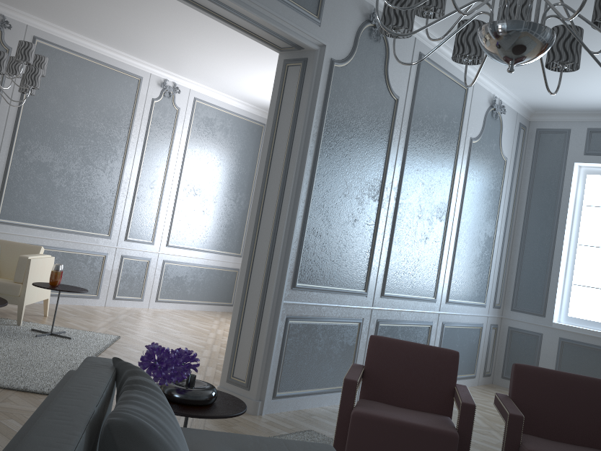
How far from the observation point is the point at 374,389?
3149 millimetres

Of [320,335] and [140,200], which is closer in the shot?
[320,335]

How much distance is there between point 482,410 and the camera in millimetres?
4973

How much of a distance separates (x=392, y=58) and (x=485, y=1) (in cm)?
274

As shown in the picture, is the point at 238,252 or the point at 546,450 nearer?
the point at 546,450

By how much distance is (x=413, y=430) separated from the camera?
8.72 ft

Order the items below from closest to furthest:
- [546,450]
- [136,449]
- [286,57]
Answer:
[136,449] → [546,450] → [286,57]

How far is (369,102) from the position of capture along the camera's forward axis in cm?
427

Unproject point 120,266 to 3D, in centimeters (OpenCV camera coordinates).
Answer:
(-202, 46, 723)

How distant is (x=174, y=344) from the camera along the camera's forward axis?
556 centimetres

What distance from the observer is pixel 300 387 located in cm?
404

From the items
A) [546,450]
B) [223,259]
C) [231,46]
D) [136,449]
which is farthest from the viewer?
[223,259]

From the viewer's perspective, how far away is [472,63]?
2411 millimetres

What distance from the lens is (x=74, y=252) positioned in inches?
267

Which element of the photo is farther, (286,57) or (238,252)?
(238,252)

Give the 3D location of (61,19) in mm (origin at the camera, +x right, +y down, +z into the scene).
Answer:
(-2274, -1958, 6042)

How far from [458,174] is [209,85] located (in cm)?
360

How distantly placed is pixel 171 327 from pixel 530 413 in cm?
416

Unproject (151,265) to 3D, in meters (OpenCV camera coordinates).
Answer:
(-1.75, 0.47, 7.55)

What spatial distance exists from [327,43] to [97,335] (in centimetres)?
309

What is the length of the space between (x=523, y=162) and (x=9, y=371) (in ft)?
16.3

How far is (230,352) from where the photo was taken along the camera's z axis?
3938 millimetres

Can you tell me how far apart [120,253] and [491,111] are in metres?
4.25
